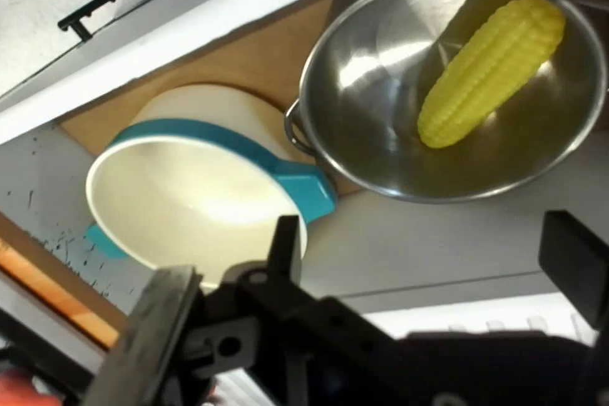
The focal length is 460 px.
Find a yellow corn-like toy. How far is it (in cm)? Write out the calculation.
Pixel: (511, 45)
Endpoints: (462, 48), (511, 95)
Size in the image = √((511 − 462)² + (95 − 48)²) = 68 px
True size ≈ 3.2 cm
Distance = focal length × true size ÷ size in the image = 460 × 3.2 ÷ 68 = 21.6 cm
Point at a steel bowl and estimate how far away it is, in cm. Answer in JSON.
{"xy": [386, 48], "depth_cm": 23.2}
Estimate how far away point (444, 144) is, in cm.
24.4
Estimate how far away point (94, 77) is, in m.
0.18
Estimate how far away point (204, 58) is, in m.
0.26
